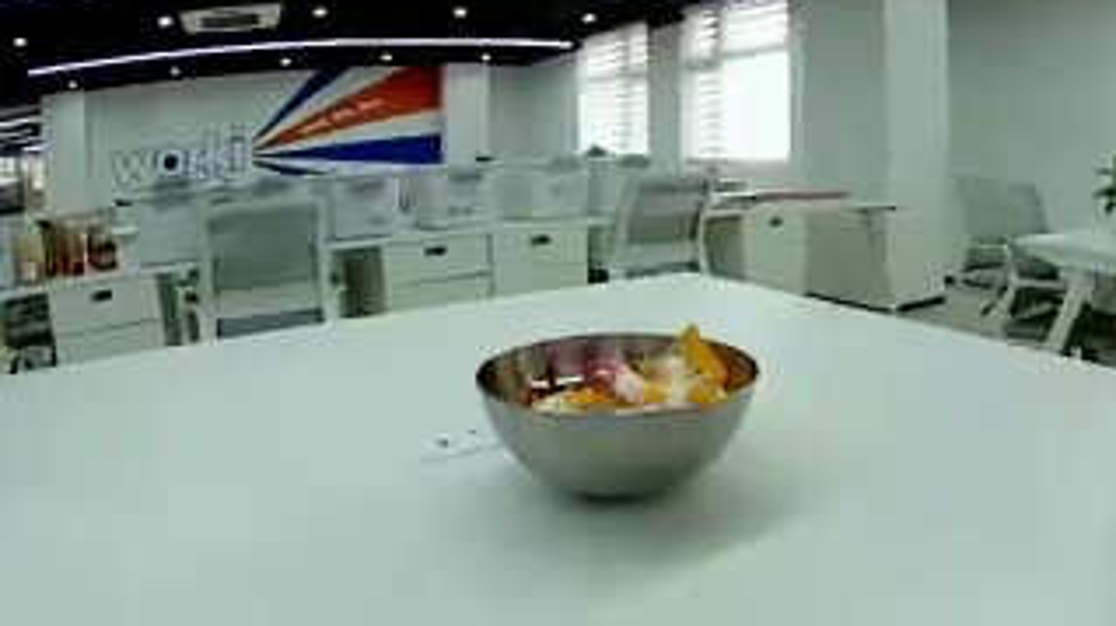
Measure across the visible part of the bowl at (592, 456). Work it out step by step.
Physical size ≈ 16.3 cm
Edges: (491, 416), (743, 416)
Apparent size = 743 - 491 = 252 px
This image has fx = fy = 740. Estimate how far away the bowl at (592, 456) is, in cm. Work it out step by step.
Distance = focal length × physical size / apparent size = 740 × 16.3 / 252 = 47.9 cm
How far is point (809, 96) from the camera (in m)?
4.58
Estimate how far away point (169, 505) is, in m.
0.47
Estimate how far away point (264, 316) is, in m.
2.14
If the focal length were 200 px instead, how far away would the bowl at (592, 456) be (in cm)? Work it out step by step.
Distance = focal length × physical size / apparent size = 200 × 16.3 / 252 = 12.9 cm
